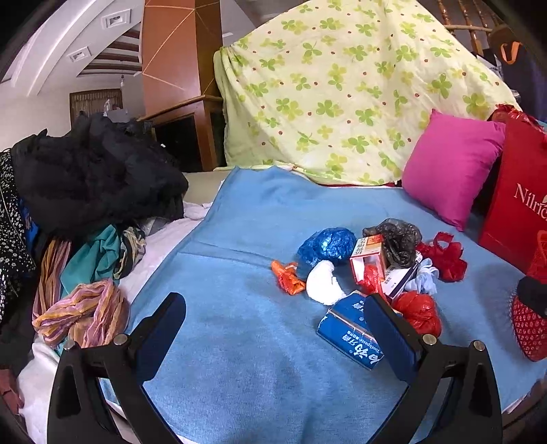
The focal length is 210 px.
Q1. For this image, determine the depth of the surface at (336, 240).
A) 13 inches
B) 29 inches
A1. A) 13 inches

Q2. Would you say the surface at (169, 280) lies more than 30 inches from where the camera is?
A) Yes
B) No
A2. B) No

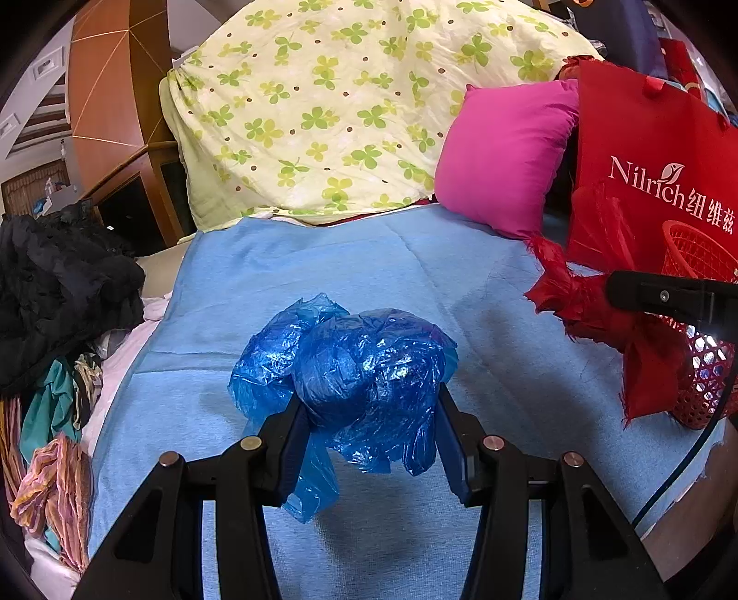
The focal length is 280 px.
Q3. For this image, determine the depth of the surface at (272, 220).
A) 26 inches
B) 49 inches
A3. A) 26 inches

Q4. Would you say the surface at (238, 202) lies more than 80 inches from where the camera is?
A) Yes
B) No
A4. B) No

